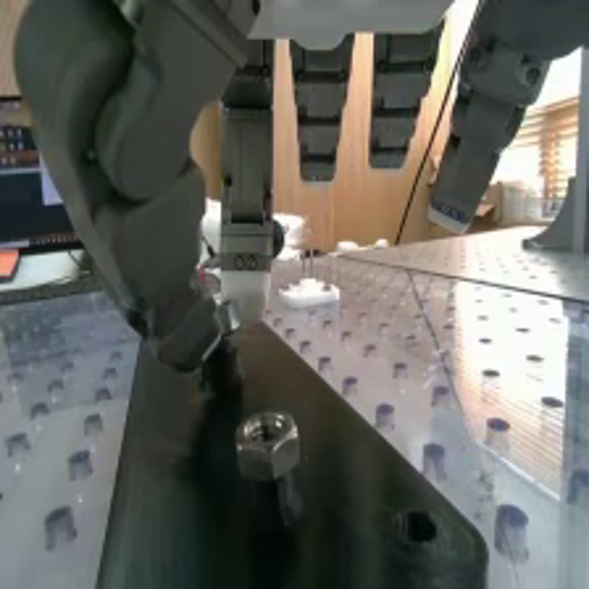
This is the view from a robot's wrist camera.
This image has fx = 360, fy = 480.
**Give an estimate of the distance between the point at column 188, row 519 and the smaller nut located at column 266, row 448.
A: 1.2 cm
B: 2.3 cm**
B

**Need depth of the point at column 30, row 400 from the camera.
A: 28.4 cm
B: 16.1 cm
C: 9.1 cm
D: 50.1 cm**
B

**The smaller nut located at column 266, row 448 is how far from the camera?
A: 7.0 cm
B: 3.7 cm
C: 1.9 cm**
A

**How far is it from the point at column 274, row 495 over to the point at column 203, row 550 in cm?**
1.6 cm.

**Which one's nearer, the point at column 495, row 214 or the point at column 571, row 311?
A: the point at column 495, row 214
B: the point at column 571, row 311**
B

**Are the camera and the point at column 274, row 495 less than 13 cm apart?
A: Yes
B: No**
A

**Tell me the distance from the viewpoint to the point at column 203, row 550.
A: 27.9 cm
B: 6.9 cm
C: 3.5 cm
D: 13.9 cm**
B

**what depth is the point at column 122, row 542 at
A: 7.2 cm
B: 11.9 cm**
A

